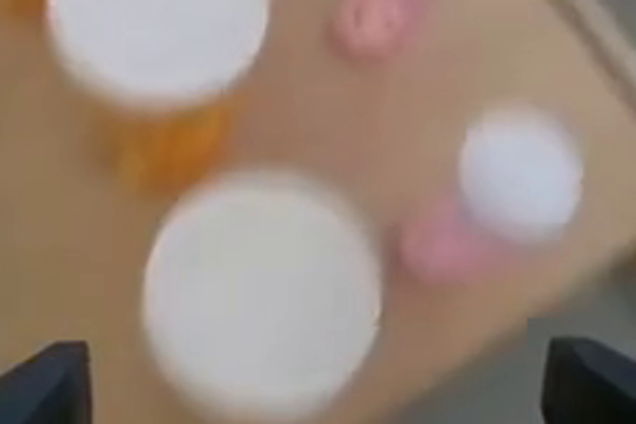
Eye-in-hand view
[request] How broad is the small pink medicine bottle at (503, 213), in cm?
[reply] 2.3 centimetres
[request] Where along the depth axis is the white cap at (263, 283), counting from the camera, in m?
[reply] 0.174 metres
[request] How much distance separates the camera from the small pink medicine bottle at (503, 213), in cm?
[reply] 18.5 centimetres
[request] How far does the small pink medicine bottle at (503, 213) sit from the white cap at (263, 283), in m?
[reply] 0.052 metres
